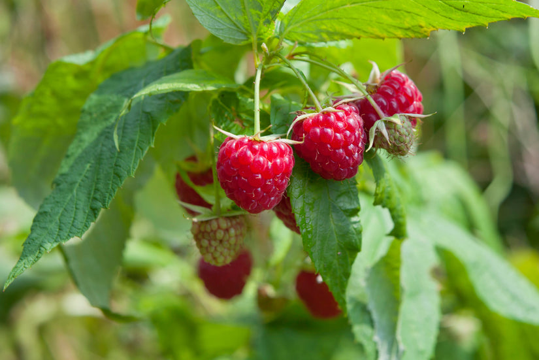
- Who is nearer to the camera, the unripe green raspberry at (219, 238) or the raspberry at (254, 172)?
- the raspberry
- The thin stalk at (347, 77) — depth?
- 189mm
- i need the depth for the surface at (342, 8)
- 188mm
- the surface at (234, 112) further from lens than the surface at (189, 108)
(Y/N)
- N
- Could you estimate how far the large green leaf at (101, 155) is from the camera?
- 200mm
